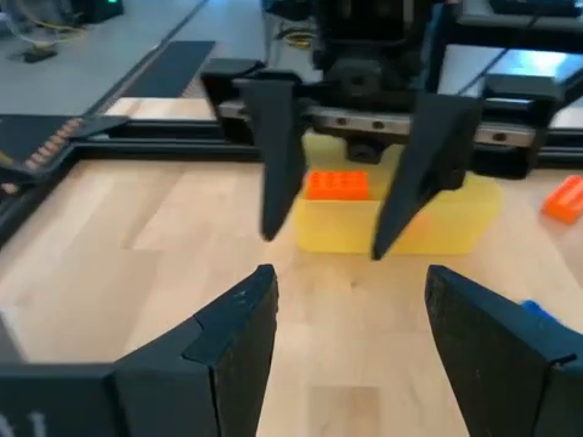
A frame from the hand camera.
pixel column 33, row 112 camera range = 2.53 meters
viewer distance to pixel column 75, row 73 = 2.99 meters
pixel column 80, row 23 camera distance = 3.88 meters
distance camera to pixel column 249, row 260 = 0.36 meters
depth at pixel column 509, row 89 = 0.17 meters
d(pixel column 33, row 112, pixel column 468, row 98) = 2.96 meters
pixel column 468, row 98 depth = 0.16 meters
